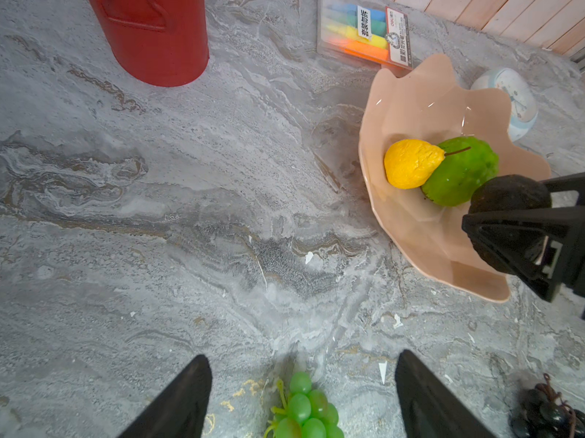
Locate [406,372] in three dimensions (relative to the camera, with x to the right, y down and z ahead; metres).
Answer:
(0.040, 0.050, 0.082)

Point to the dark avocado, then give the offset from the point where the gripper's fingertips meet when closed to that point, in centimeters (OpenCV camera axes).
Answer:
(508, 197), offset (17.8, -7.0, 10.6)

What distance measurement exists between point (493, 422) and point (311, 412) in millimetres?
234

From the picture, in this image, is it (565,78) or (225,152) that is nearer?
(225,152)

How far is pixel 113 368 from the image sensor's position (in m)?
0.20

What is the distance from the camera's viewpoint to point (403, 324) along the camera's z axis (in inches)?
10.31

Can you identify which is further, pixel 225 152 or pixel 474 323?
pixel 474 323

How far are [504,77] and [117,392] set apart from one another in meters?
0.58

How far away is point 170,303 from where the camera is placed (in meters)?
0.21

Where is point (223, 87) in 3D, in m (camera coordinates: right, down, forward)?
(-0.074, -0.134, 0.275)

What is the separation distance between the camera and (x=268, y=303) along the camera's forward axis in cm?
23.3

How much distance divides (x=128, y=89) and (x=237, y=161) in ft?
0.39

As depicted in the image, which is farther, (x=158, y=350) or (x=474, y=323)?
(x=474, y=323)

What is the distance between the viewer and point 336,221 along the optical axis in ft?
0.89

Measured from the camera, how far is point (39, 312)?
193mm

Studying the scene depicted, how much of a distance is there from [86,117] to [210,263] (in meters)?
0.17

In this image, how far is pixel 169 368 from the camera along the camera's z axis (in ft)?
0.67

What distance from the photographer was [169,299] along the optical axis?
215 millimetres
